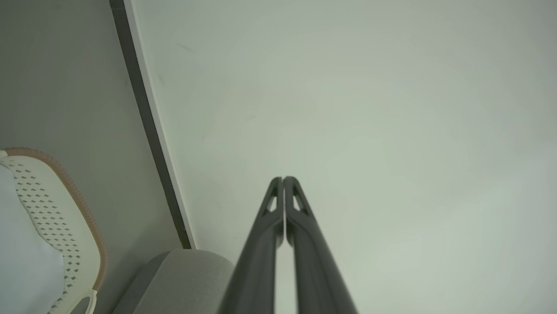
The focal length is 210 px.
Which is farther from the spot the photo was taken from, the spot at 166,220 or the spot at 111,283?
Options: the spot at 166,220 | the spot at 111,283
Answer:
the spot at 166,220
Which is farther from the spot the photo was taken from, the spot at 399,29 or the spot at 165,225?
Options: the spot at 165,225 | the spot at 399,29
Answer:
the spot at 165,225
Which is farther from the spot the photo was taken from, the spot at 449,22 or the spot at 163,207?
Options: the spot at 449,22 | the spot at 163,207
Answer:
the spot at 163,207
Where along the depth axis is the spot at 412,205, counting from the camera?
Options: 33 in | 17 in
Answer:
33 in
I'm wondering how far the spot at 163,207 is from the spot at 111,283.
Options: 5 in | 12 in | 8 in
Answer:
12 in
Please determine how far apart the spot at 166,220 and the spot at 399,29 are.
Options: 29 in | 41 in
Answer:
41 in
